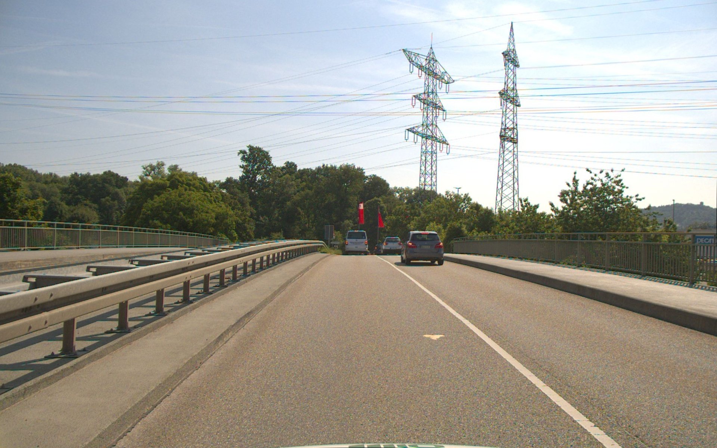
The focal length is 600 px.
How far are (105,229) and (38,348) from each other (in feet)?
97.7

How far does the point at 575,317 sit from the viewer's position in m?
10.2

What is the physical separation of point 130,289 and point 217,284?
6585mm

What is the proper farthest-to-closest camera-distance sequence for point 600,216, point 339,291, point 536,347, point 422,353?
point 600,216
point 339,291
point 536,347
point 422,353

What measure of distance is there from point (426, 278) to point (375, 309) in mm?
7725

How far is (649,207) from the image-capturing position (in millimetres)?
41159

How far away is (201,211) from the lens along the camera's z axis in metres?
59.6

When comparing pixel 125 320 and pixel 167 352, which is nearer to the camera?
pixel 167 352

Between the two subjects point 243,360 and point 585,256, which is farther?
point 585,256

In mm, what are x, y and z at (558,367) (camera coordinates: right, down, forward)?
(2103, 1519, 6545)

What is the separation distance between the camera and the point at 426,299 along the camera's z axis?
1270 centimetres

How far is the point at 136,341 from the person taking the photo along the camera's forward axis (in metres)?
6.72

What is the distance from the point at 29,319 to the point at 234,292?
309 inches

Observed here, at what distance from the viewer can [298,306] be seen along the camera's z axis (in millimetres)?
11153

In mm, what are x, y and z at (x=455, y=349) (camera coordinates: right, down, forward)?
(1137, 1528, 7486)

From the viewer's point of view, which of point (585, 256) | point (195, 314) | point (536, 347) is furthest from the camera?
point (585, 256)

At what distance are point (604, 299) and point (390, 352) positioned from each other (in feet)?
24.2

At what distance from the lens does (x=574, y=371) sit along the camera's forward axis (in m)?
6.34

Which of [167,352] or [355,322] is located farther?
[355,322]

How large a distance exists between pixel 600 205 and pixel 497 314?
3368cm

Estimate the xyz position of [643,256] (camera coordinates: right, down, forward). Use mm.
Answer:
(8135, 1006, 17555)

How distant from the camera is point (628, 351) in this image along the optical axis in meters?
7.43

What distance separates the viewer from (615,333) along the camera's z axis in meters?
8.69
